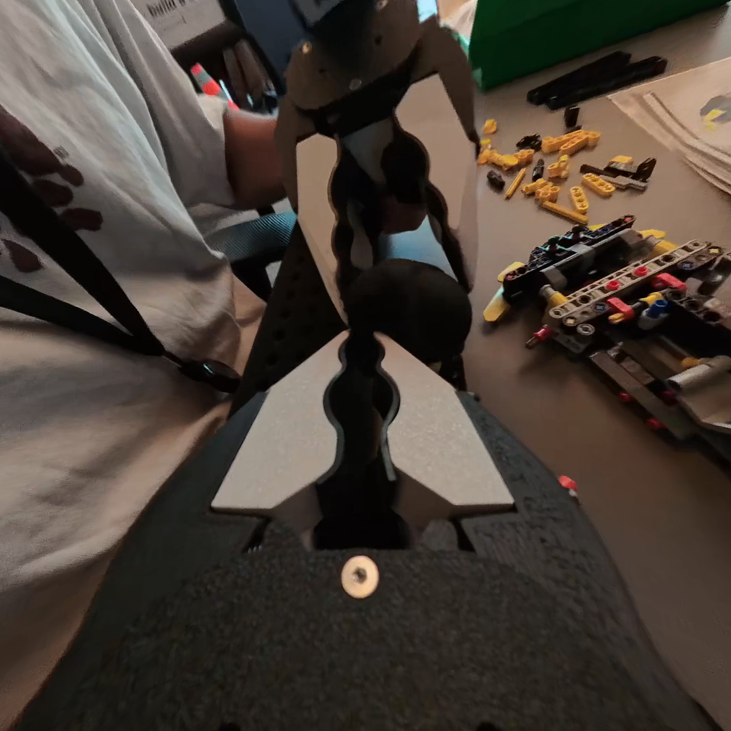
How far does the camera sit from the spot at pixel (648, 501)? roughly 13.3 cm
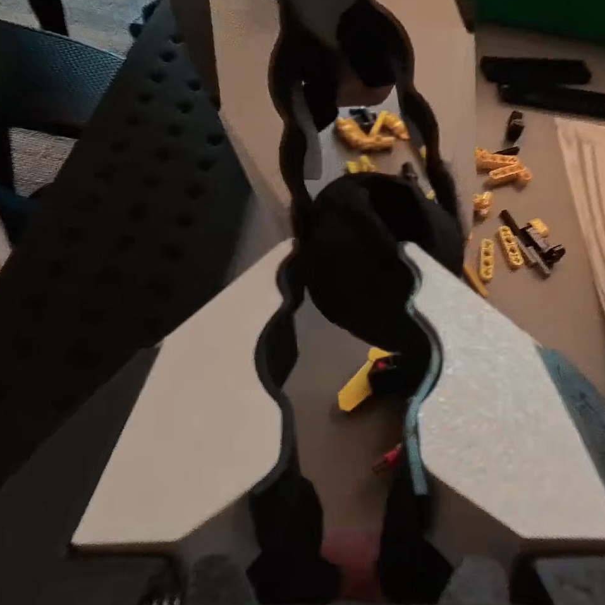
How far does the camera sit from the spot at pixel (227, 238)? roughly 28.8 cm
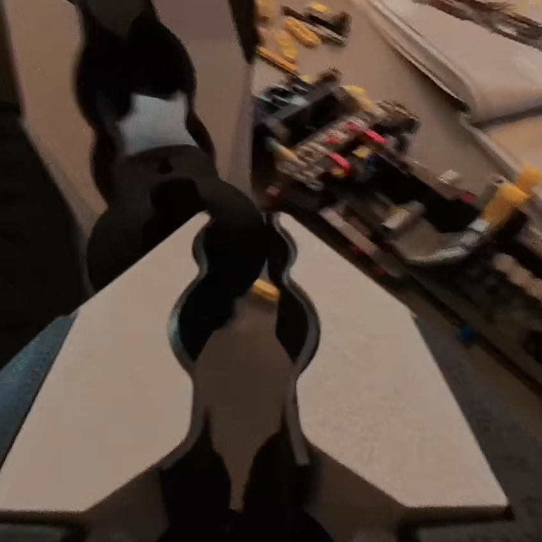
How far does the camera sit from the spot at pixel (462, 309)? roughly 23.9 cm
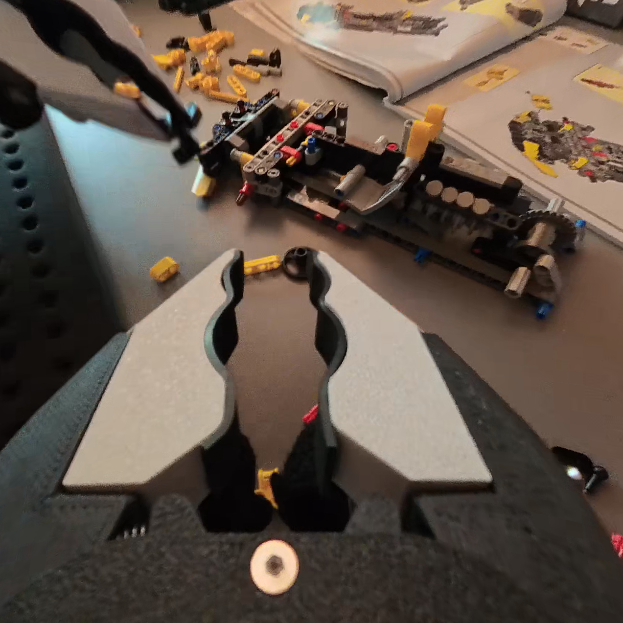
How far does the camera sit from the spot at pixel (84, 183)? roughly 27.1 cm
